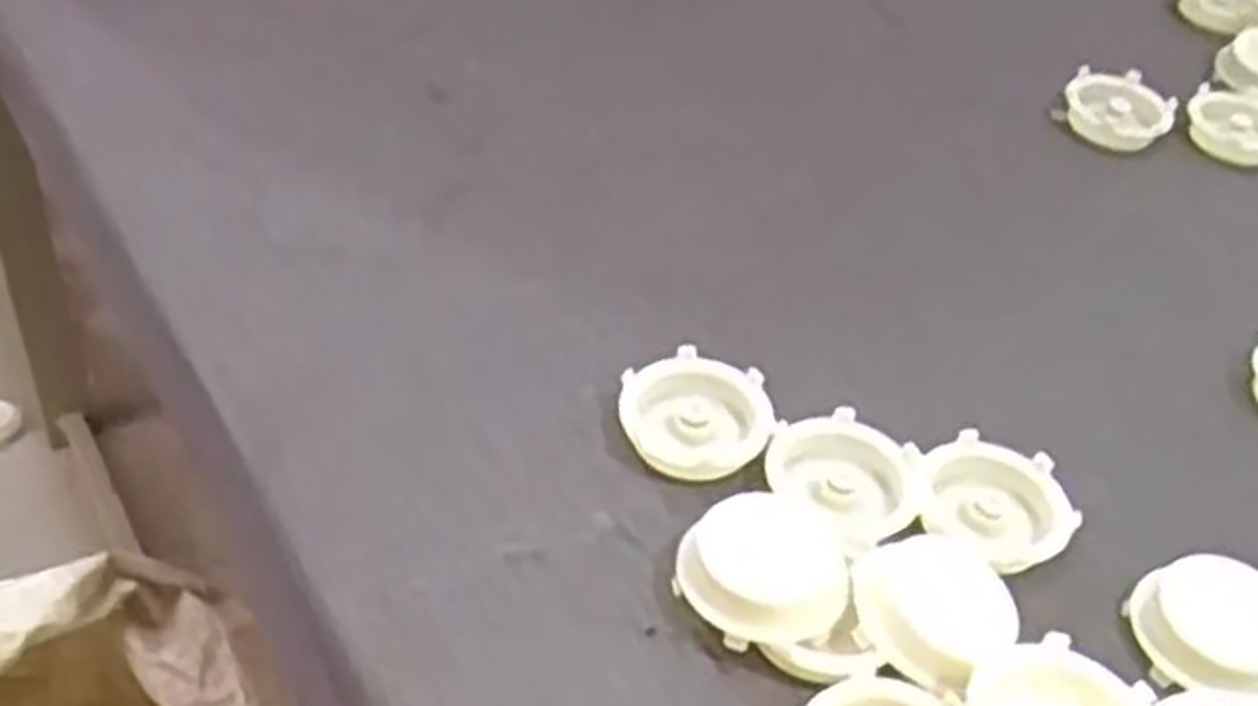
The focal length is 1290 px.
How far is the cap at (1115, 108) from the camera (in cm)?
72.6
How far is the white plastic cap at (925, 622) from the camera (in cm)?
43.4
